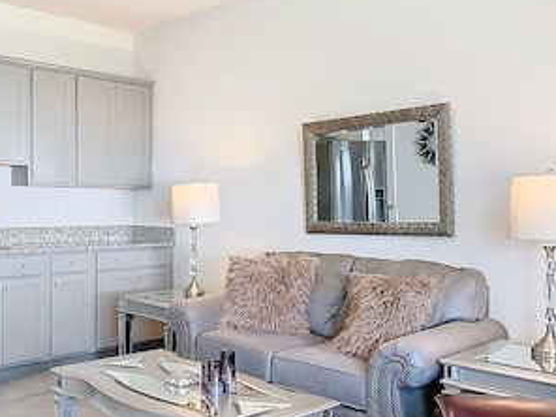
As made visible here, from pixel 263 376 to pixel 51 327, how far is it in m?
2.09

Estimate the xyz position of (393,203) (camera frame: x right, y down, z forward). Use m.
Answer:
(0.69, -0.03, 4.17)

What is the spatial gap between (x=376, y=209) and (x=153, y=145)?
2.41m

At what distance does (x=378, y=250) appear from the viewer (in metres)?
4.26

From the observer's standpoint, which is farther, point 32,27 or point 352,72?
point 32,27

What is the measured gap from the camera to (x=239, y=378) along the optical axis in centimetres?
307

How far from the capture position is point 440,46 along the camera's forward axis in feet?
13.0

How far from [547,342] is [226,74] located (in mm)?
3129

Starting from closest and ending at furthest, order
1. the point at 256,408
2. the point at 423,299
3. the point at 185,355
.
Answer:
the point at 256,408
the point at 423,299
the point at 185,355

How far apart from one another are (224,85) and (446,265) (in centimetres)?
234

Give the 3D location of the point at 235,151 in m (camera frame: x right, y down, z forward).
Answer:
(-0.33, -0.44, 5.16)

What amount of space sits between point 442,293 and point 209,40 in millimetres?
2904

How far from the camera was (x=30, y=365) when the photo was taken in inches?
189

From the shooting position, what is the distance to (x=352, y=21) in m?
4.39

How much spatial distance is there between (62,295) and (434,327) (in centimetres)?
282

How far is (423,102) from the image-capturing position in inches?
159

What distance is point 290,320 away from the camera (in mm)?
3913

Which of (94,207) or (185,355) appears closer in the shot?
(185,355)

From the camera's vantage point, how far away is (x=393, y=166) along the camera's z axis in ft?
13.6

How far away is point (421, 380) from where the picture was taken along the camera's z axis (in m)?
2.99

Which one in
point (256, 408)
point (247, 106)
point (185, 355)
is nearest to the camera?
point (256, 408)

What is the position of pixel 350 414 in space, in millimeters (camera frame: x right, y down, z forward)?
(331, 962, 3142)

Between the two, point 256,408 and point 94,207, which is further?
point 94,207
